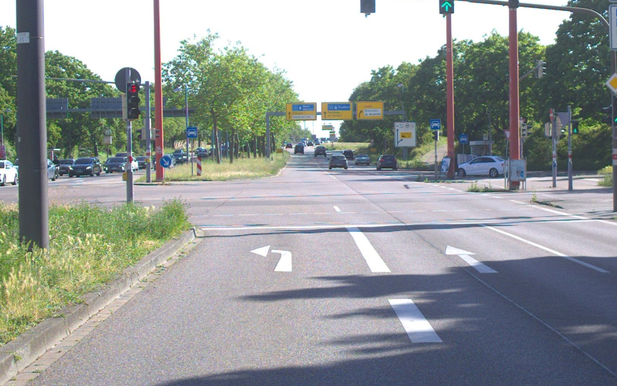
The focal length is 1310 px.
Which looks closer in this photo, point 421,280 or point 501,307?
point 501,307

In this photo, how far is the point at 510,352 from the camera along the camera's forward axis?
10.2 m

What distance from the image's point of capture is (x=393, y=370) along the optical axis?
9.39 metres

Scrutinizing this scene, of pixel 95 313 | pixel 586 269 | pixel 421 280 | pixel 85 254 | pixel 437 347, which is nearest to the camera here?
pixel 437 347

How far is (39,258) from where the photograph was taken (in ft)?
41.4

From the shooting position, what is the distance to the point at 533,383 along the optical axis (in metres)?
8.94

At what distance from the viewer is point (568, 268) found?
1757cm

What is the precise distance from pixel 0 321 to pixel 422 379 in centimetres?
332

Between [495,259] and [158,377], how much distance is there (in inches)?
423

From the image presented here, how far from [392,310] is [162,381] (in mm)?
4464

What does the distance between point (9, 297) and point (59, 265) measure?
159 inches

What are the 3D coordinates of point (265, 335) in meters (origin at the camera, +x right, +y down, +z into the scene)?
(-0.36, 1.19, 11.01)

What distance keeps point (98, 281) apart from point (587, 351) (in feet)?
17.6

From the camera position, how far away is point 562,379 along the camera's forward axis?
29.7 feet

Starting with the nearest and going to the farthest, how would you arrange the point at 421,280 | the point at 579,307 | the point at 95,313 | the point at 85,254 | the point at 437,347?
1. the point at 437,347
2. the point at 95,313
3. the point at 579,307
4. the point at 85,254
5. the point at 421,280

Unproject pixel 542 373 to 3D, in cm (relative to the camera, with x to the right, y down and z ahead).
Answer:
(164, 126, 916)

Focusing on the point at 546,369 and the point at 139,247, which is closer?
the point at 546,369

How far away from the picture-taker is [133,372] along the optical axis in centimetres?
934

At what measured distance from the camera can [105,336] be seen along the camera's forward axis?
36.0ft

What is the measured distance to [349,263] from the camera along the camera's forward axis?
18354 millimetres

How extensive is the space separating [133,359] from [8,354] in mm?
1040

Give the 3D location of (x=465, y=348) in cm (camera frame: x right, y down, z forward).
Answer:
(126, 124, 1052)
